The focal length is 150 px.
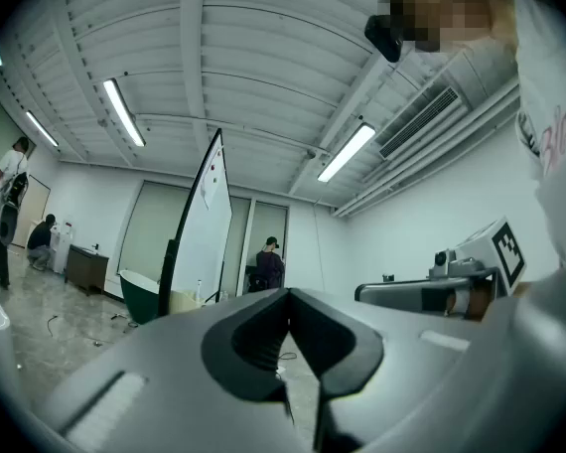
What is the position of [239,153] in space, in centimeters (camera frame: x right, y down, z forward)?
(-72.5, -119.9, 227.6)

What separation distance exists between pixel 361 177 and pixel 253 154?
2.02 meters

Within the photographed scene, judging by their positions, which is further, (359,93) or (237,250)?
(237,250)

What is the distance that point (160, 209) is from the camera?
271.5 centimetres

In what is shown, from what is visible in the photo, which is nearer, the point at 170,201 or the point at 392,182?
the point at 392,182

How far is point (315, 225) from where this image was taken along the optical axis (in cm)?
330.4

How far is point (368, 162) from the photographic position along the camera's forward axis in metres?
2.16

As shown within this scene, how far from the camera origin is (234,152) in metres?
2.26

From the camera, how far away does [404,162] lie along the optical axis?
1.71m

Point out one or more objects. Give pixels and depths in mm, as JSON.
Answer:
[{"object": "whiteboard", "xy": [204, 232], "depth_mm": 721}]

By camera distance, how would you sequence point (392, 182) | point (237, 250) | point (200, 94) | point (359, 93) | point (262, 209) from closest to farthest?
point (359, 93) < point (200, 94) < point (392, 182) < point (237, 250) < point (262, 209)

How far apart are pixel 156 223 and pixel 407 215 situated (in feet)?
15.60

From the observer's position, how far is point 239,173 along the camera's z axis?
2.80 metres

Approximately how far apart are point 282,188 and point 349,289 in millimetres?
2672

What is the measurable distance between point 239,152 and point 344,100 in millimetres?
1711

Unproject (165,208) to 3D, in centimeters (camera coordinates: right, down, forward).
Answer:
(-251.3, -36.0, 275.0)

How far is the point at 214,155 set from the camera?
63.4 centimetres

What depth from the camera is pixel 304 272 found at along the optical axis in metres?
2.90
